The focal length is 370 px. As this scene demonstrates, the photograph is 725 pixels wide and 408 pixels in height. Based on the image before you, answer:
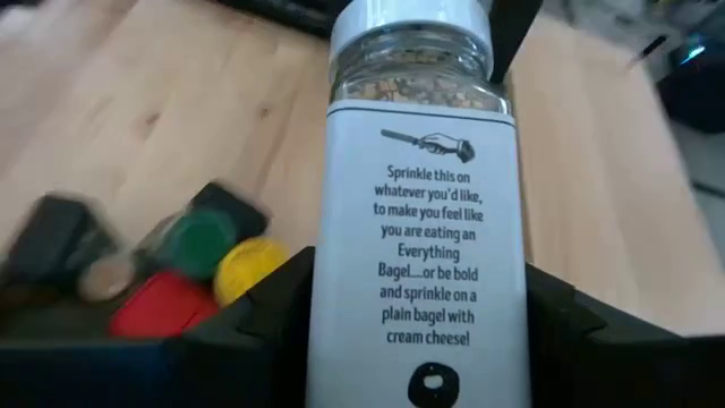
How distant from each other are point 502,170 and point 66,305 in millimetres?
277

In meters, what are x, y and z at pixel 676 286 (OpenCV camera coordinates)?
(0.257, 0.068, 0.296)

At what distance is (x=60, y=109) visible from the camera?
353 millimetres

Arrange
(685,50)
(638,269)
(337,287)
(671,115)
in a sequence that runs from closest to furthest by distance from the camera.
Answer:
(337,287) < (638,269) < (671,115) < (685,50)

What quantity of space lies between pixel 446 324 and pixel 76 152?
1.300 feet

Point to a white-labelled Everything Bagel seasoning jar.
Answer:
(425, 227)

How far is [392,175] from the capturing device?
0.249 feet

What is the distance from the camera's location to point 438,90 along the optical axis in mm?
82

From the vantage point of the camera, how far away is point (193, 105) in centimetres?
39.8

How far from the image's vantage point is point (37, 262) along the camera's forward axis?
0.775ft

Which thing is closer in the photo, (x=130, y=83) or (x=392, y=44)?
(x=392, y=44)

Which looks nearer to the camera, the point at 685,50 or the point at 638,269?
the point at 638,269

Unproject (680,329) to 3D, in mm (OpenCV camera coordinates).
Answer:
(242, 96, 276)

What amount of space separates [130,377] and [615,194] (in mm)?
381

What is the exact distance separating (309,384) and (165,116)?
38.9 cm

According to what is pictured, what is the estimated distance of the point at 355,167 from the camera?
0.076 meters

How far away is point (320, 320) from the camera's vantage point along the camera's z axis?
0.232 ft

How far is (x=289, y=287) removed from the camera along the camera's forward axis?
0.078 meters
